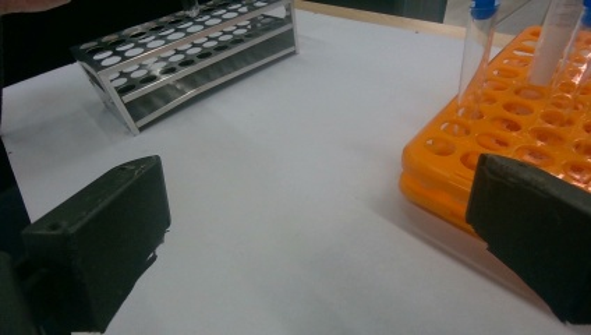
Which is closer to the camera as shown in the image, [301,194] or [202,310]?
[202,310]

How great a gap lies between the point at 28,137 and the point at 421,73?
457mm

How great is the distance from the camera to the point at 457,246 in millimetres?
187

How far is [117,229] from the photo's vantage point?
2.59 inches

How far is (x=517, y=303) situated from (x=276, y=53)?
35.9 cm

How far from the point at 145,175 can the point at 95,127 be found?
0.330 metres

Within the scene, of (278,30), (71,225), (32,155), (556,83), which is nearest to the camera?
(71,225)

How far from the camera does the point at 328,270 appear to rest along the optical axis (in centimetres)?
18.7

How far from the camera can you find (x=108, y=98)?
31.5cm

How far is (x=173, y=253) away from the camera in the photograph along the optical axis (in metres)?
0.209

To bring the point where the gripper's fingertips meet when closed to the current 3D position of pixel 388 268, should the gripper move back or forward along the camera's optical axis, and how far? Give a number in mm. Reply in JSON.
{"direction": "forward", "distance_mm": 70}

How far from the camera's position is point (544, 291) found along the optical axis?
0.216 feet

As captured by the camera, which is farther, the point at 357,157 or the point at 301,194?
the point at 357,157

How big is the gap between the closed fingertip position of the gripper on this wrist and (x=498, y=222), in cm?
5.7

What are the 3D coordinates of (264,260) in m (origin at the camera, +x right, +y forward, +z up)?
(-0.020, 0.197, -0.060)

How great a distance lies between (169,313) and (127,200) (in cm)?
13.9

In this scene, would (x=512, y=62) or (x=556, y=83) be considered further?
(x=512, y=62)

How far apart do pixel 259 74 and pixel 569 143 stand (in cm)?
31.7

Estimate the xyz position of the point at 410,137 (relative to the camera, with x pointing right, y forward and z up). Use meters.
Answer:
(0.102, 0.268, 0.026)

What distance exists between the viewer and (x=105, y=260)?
0.201 feet

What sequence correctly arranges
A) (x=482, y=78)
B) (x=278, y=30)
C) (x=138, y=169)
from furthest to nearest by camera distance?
(x=278, y=30) > (x=482, y=78) > (x=138, y=169)

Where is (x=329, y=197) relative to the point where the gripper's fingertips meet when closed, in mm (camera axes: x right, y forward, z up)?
(17, 117, -16)

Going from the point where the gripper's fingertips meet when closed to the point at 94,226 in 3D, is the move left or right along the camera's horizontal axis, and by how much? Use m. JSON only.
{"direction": "left", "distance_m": 0.048}

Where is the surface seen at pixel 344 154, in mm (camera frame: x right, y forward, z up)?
(43, 262, 11)

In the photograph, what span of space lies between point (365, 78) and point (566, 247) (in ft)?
1.044

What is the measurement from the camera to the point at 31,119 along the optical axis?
1.229 ft

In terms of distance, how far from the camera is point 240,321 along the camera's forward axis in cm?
17.0
